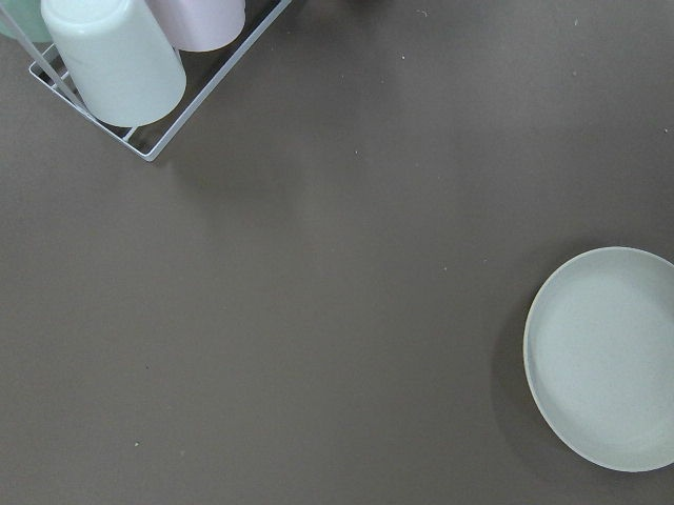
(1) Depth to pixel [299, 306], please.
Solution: 0.433 m
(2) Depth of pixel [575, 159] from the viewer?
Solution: 0.494 m
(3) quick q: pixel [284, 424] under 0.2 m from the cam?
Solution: no
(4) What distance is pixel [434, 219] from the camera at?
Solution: 0.463 m
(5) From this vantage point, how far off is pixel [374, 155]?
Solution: 0.465 m
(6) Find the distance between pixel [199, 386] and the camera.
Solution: 0.411 m
